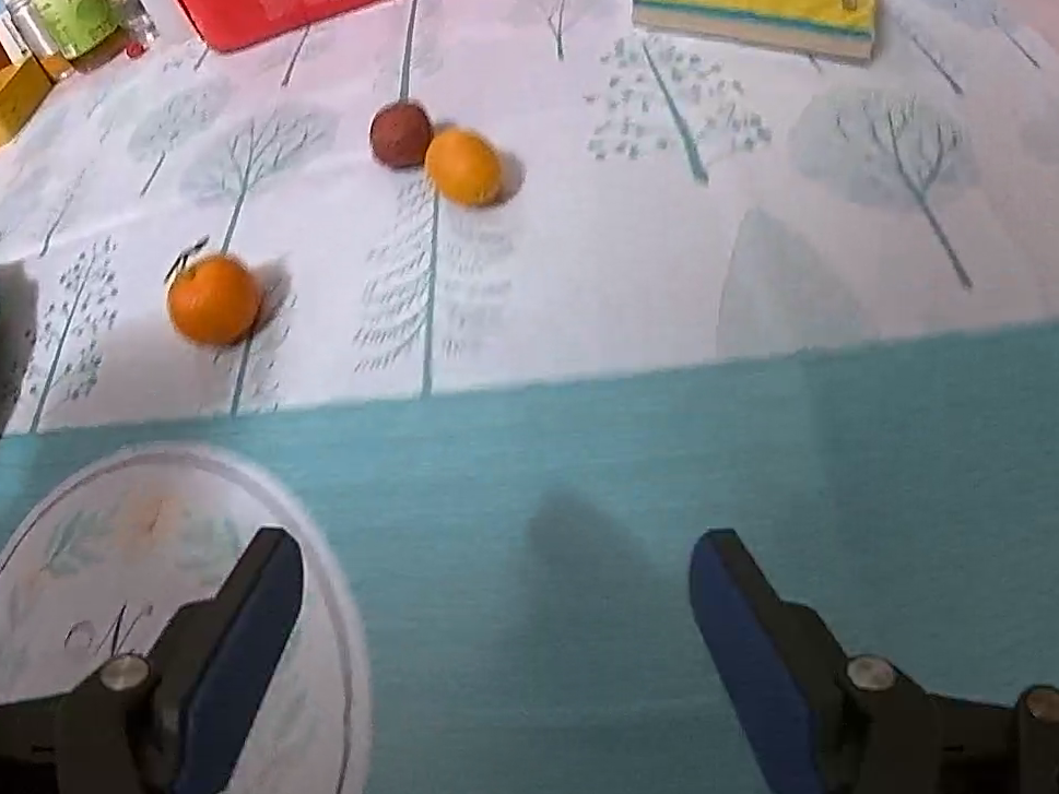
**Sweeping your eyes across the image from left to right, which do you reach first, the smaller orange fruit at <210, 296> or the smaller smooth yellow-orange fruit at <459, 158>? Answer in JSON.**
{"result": "the smaller orange fruit"}

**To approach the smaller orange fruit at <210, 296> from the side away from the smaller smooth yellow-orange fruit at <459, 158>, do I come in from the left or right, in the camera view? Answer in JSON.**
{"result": "left"}

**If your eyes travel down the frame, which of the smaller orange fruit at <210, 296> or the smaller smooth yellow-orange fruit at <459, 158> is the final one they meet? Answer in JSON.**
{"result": "the smaller orange fruit"}

